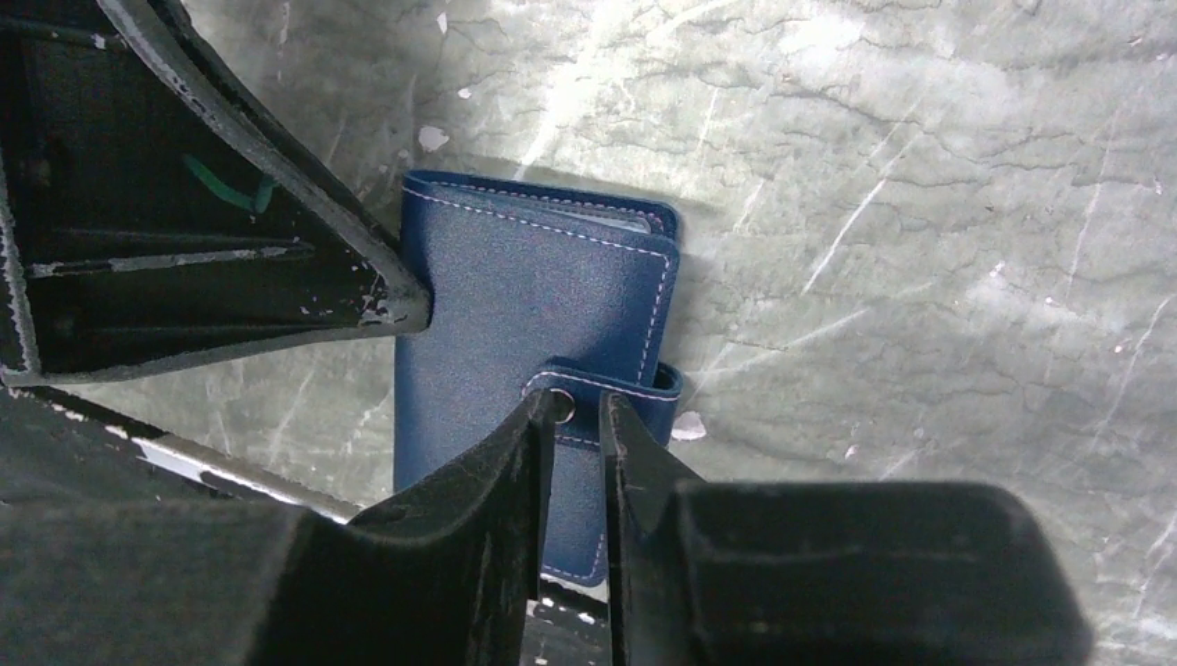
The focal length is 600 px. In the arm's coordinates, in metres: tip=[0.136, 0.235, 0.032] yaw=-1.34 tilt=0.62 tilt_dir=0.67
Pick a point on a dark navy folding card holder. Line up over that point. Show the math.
Dark navy folding card holder: at (546, 262)
Spot straight below the gripper: (582, 397)
Error right in the picture ≈ -0.010 m
Error up in the picture ≈ 0.033 m
Picture right, in the arm's axes = (cos(yaw), sin(yaw)) = (cos(-1.34), sin(-1.34)) = (0.229, -0.973)
Picture up, in the arm's axes = (-sin(yaw), cos(yaw)) = (0.973, 0.229)
Move = error right × picture right + error up × picture up = -0.010 × (0.229, -0.973) + 0.033 × (0.973, 0.229) = (0.030, 0.017) m
Goal = tip + move = (0.136, 0.235) + (0.030, 0.017) = (0.166, 0.252) m
Length of the move = √(0.030² + 0.017²) = 0.034 m
Already lined up (within 0.02 m)? 0.034 ≥ 0.02, so no
